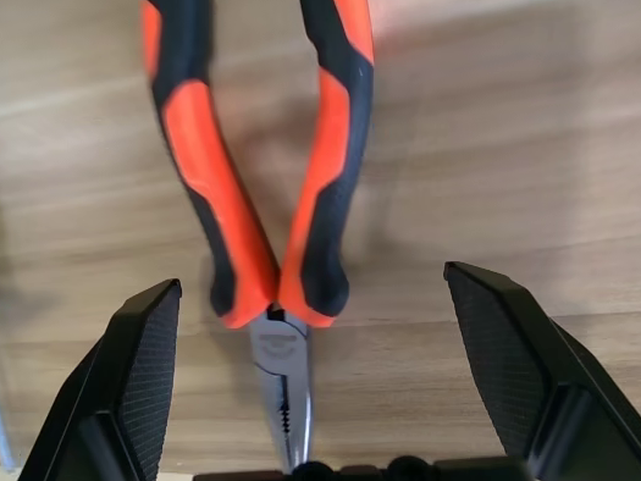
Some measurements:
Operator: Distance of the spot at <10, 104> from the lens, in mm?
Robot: About 143 millimetres.
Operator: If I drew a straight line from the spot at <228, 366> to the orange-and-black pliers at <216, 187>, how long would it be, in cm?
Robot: Straight line: 6.0 centimetres.
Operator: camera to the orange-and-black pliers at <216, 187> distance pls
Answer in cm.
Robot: About 12.9 centimetres.
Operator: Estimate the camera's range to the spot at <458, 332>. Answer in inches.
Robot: Maybe 5.3 inches.
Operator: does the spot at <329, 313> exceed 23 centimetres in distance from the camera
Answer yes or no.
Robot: No.
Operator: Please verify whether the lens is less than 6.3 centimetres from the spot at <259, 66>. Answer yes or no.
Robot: No.
